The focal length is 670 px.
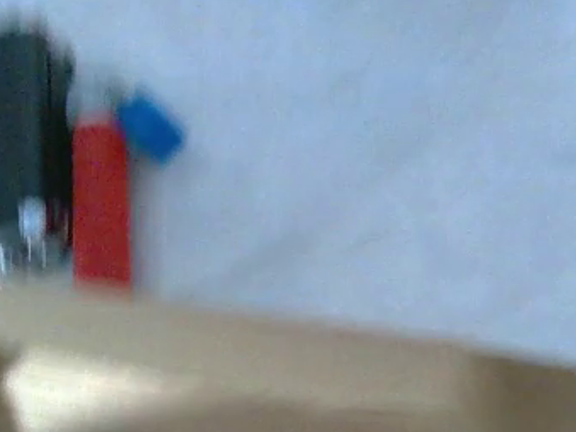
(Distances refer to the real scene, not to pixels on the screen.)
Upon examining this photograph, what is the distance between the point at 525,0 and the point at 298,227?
0.238 meters

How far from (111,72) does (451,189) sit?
0.330 metres

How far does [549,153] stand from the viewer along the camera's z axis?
1.432 ft

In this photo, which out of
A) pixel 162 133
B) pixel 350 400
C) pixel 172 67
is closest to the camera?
pixel 350 400

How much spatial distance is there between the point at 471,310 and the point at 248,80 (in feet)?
0.872

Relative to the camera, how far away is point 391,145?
482 millimetres

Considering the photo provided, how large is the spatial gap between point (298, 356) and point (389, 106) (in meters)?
0.361

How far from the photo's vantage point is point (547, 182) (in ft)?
1.405

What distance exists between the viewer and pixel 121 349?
17.5 centimetres

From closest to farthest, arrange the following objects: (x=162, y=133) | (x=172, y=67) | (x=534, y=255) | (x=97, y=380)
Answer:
(x=97, y=380), (x=534, y=255), (x=162, y=133), (x=172, y=67)

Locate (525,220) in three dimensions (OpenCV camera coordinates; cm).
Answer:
(15.4, 0.3, 42.2)

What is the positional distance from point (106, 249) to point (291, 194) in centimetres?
13.7

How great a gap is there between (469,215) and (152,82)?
30.2cm

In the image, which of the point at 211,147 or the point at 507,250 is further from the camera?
the point at 211,147

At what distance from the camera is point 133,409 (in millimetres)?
222

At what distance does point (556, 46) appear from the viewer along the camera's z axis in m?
0.471

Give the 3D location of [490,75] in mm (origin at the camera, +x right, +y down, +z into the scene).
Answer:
(145, -100, 479)

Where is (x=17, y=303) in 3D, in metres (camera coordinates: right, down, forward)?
(-0.077, 0.025, 0.197)

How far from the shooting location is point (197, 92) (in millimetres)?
570

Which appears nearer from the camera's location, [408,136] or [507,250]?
[507,250]

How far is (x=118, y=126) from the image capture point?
0.530 meters

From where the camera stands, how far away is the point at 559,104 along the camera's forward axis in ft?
1.476

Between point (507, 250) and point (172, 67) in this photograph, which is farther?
point (172, 67)
